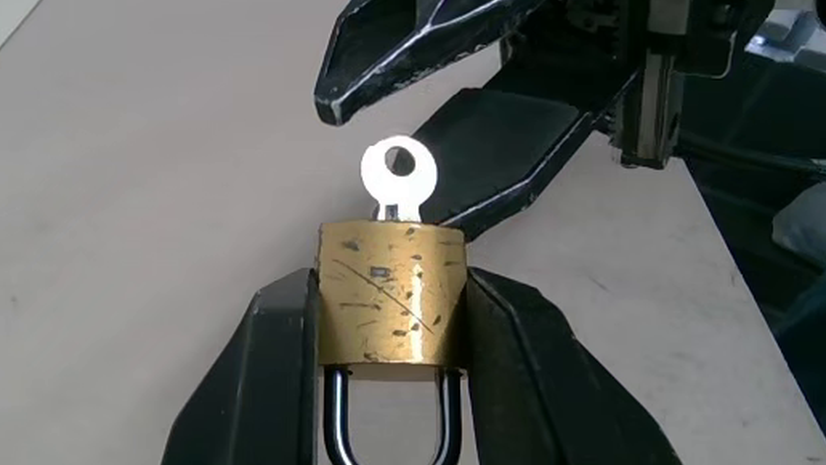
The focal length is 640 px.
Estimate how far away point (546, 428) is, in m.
0.066
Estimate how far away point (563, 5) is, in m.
0.132
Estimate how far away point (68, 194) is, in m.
0.267
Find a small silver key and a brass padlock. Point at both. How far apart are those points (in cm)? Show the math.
Small silver key: at (396, 175), depth: about 11.4 cm
Brass padlock: at (390, 297), depth: about 9.6 cm
Difference in the image plane: about 2.1 cm
Depth difference = 11.4 - 9.6 = 1.8 cm
Straight-line distance = sqrt(difference in the image plane^2 + depth difference^2) = sqrt(2.1^2 + 1.8^2) = 2.8 cm
